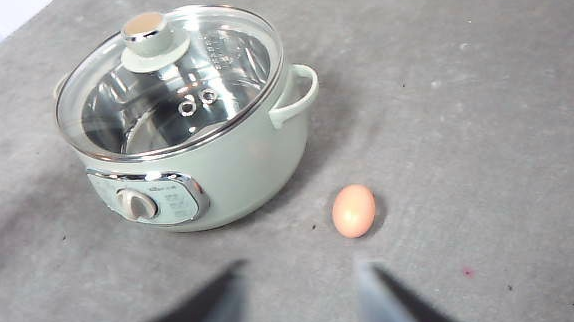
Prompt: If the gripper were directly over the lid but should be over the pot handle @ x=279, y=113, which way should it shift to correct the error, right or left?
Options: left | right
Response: right

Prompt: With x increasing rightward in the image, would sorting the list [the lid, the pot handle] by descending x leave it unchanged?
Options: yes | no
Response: no

